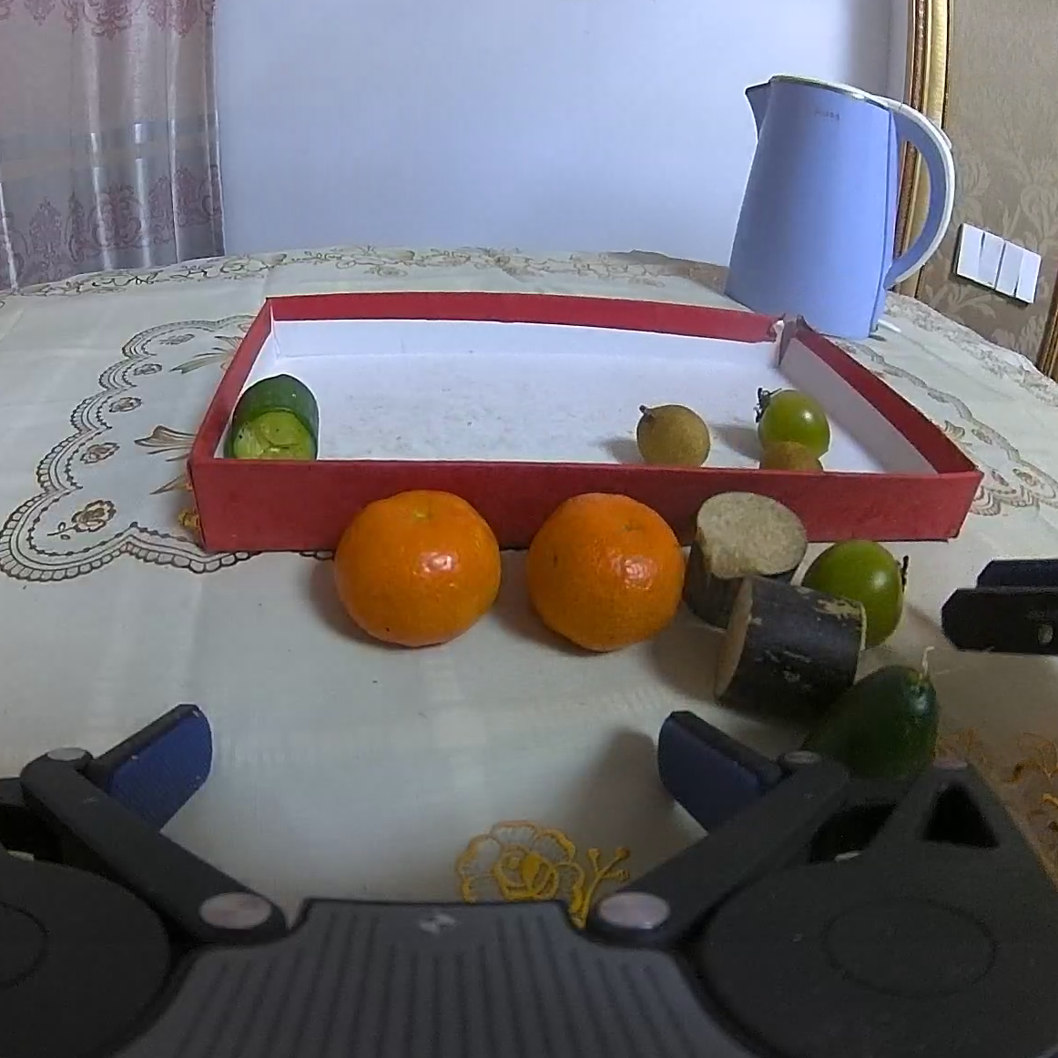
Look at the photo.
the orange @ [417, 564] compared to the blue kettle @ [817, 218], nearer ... the orange
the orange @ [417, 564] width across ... 4.4 cm
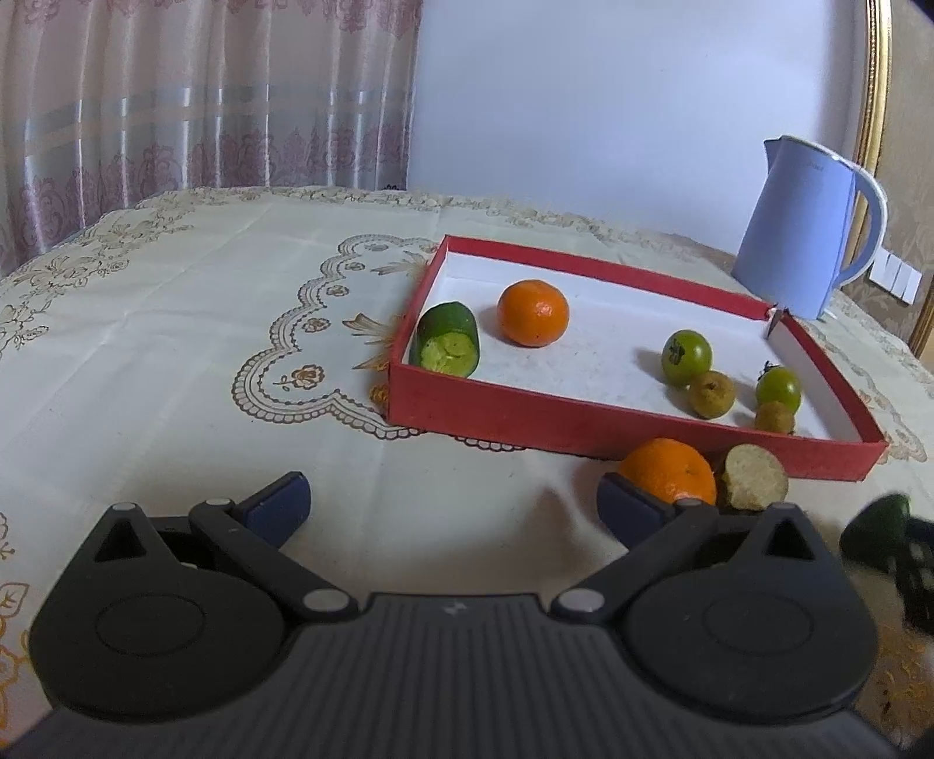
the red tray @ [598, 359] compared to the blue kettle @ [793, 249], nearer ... the red tray
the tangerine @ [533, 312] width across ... 4.4 cm
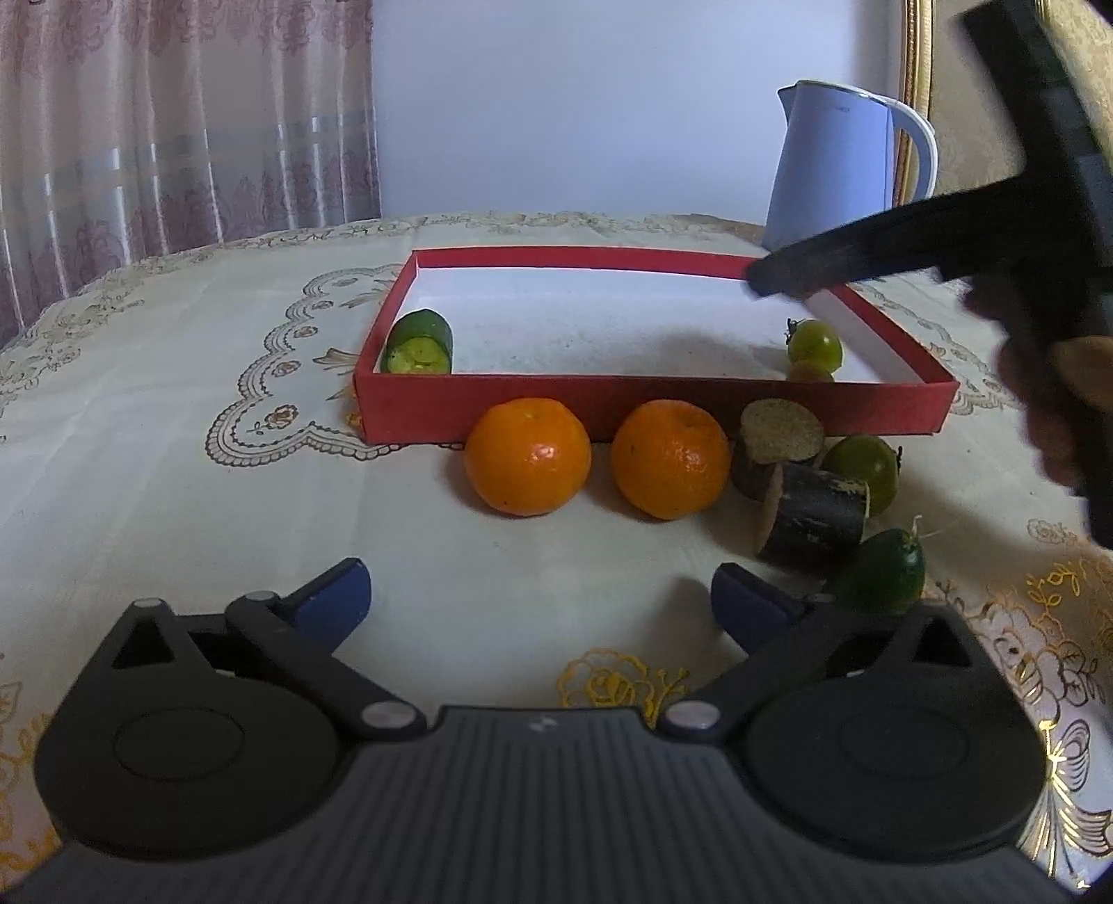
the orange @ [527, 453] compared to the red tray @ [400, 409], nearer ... the orange
